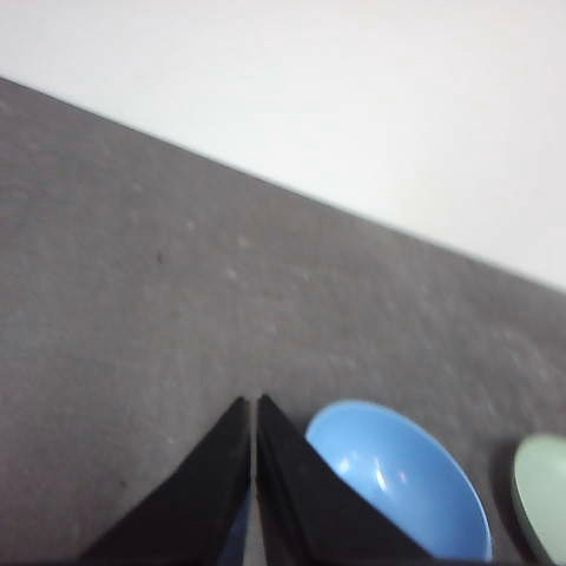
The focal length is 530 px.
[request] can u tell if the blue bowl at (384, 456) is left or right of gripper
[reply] Going by the photo, right.
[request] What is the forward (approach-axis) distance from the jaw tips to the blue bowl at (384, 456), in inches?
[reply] Around 8.9 in to go.
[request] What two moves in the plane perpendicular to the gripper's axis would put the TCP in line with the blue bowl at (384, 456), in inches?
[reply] You'd move 3.8 in right and 7.6 in down.
